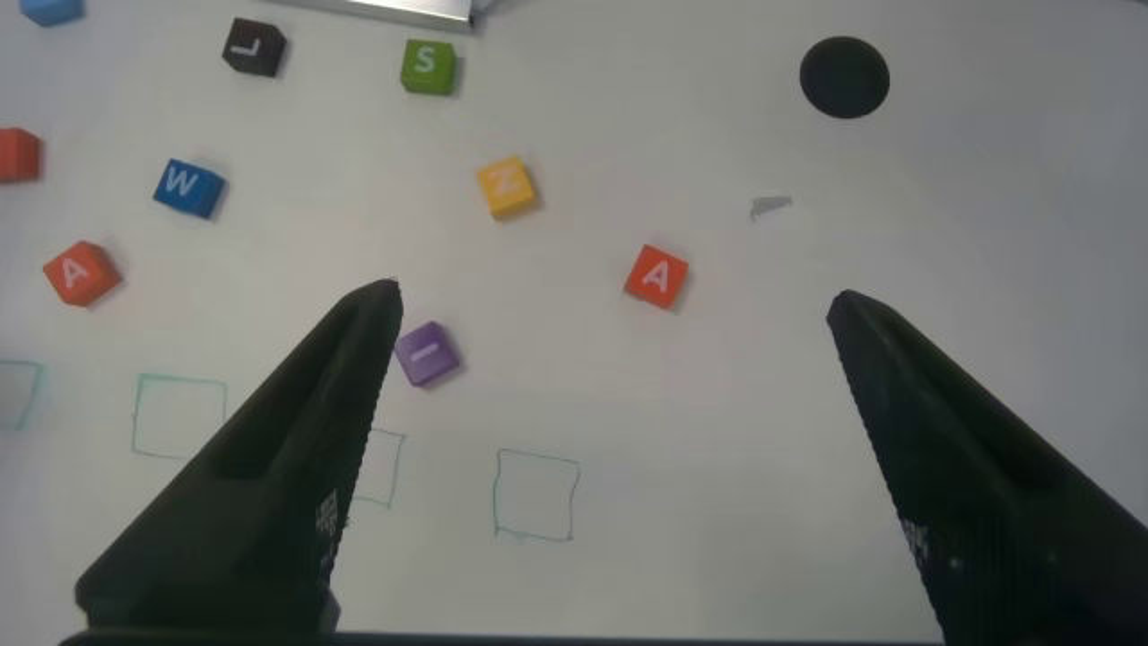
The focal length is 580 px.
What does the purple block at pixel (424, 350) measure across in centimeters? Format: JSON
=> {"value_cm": 3.1}
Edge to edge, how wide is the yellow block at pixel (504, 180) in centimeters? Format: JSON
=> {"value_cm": 2.9}
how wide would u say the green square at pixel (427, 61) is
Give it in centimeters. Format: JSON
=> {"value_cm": 3.5}
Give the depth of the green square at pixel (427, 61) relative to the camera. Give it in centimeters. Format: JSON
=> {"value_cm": 37.5}
